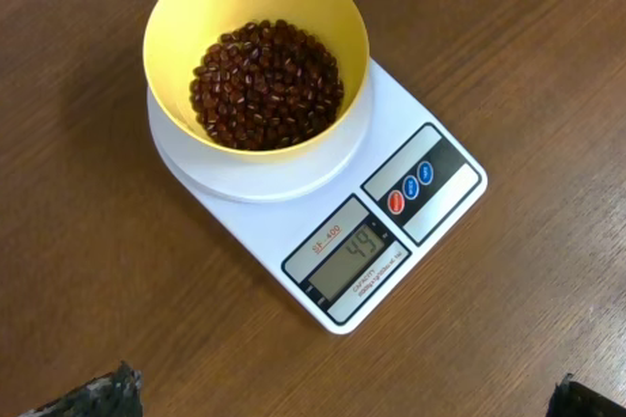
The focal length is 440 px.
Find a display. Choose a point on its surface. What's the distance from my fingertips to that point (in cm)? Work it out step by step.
Where the fingertips would meet: at (346, 401), depth ≈ 9.5 cm
Display: at (360, 249), depth ≈ 28.7 cm
Ahead = object depth − fingertip depth = 28.7 − 9.5 = 19.2 cm
Right of the fingertips ≈ 0.7 cm
Down from the fingertips ≈ -3.1 cm
Total distance = √(ahead² + right² + down²) = √(19.2² + 0.7² + (-3.1)²) = 19.5 cm
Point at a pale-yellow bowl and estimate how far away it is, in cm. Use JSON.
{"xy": [189, 22], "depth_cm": 25.4}
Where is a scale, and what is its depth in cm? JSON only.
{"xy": [340, 215], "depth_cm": 28.6}
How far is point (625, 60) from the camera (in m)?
0.346
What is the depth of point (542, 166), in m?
0.326
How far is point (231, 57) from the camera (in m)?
0.274
